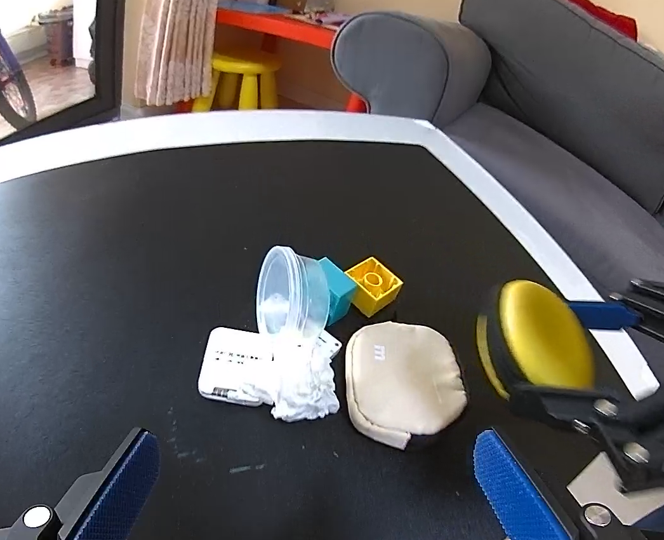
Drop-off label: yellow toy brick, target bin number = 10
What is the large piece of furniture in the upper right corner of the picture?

It is a grey sofa.

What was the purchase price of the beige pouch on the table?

The photo cannot show that.

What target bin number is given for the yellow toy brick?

The target bin number given for the yellow toy brick is 10.

how far between the point at (469, 270) and the point at pixel (59, 290)
Tell me briefly.

About 0.344 meters apart.

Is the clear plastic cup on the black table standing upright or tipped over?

The clear plastic cup is tipped over on its side.

Depth to the point at pixel (59, 290), please. Tell me briefly.

About 0.230 meters from the camera.

